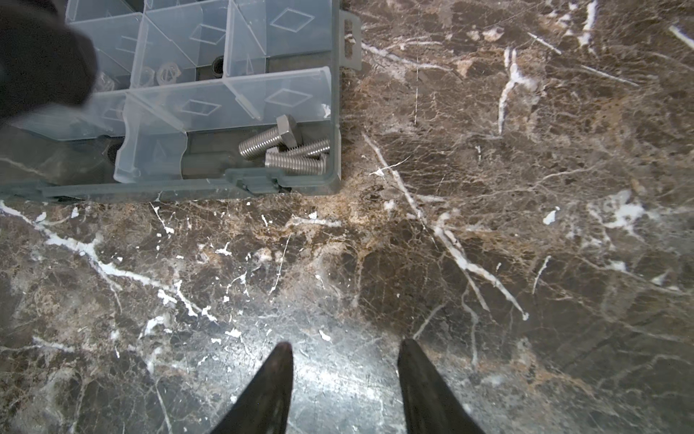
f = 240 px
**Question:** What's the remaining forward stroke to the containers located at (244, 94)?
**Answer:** 13 cm.

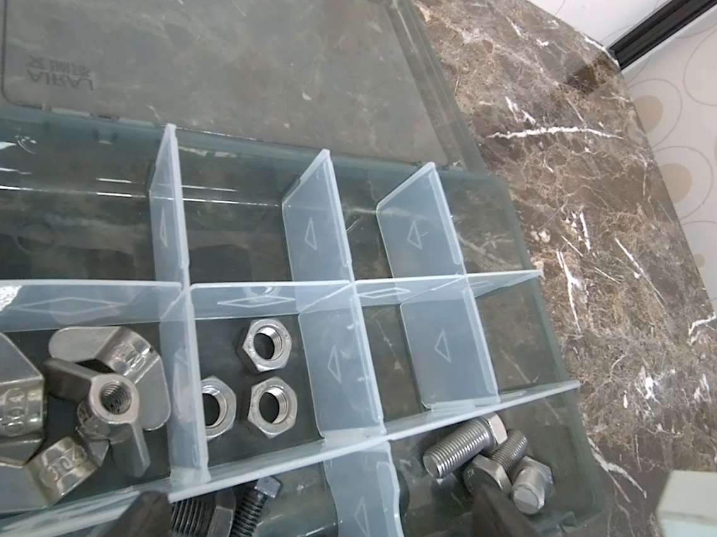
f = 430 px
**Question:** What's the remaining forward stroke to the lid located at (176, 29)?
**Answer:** 23 cm.

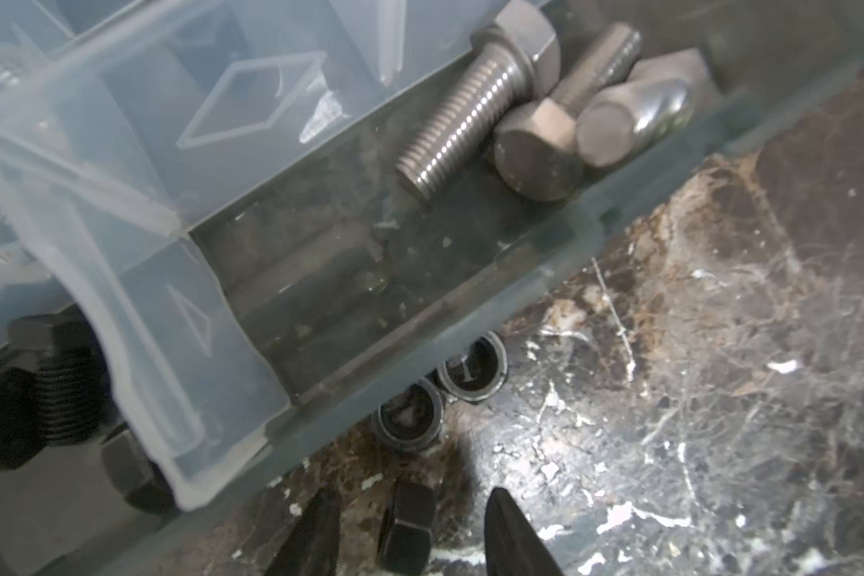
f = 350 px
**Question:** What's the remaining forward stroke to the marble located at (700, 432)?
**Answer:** 2 cm.

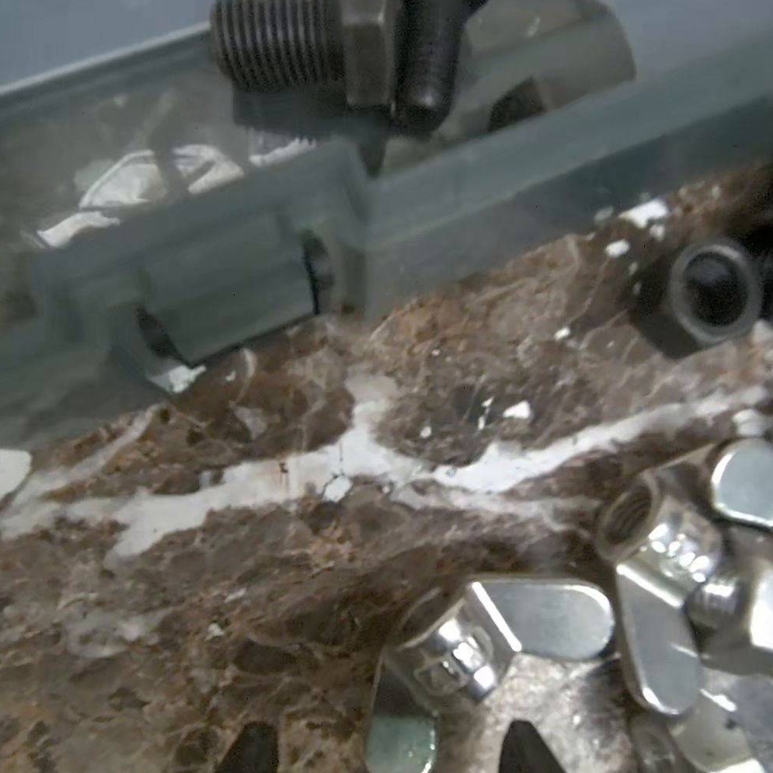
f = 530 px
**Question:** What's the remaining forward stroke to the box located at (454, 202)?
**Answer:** 1 cm.

